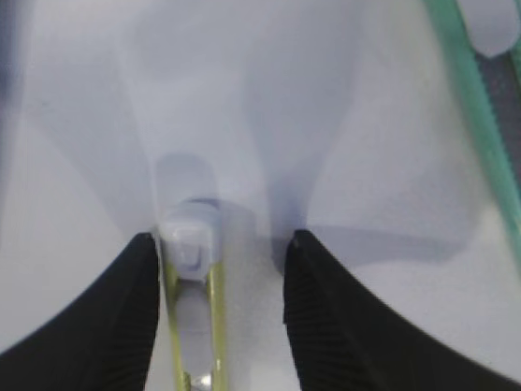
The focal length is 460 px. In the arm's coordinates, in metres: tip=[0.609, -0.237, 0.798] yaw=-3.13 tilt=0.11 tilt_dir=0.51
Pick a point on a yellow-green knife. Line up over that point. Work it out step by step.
Yellow-green knife: pixel (193, 316)
Where the gripper would land: (219, 244)
Error right in the image ≈ -0.005 m
Error up in the image ≈ -0.014 m
Image right, in the arm's axes = (cos(yaw), sin(yaw)) = (cos(-3.13), sin(-3.13)) = (-1.000, -0.012)
Image up, in the arm's axes = (-sin(yaw), cos(yaw)) = (0.012, -1.000)
Move = error right * image right + error up * image up = -0.005 * (-1.000, -0.012) + (-0.014) * (0.012, -1.000) = (0.005, 0.014) m
New position = tip + move = (0.609, -0.237) + (0.005, 0.014) = (0.614, -0.223) m
Length of the move = sqrt(0.005^2 + 0.014^2) = 0.015 m
Lined up already (within 0.02 m)? 0.015 < 0.02, so yes
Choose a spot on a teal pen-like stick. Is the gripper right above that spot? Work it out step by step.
Teal pen-like stick: pixel (474, 100)
Where the gripper would land: (219, 244)
Error right in the image ≈ 0.053 m
Error up in the image ≈ 0.042 m
Image right, in the arm's axes = (cos(yaw), sin(yaw)) = (cos(-3.13), sin(-3.13)) = (-1.000, -0.012)
Image up, in the arm's axes = (-sin(yaw), cos(yaw)) = (0.012, -1.000)
Move = error right * image right + error up * image up = 0.053 * (-1.000, -0.012) + 0.042 * (0.012, -1.000) = (-0.052, -0.043) m
New position = tip + move = (0.609, -0.237) + (-0.052, -0.043) = (0.557, -0.280) m
Length of the move = sqrt((-0.052)^2 + (-0.043)^2) = 0.067 m
Lined up (within 0.02 m)? 0.067 >= 0.02, so no
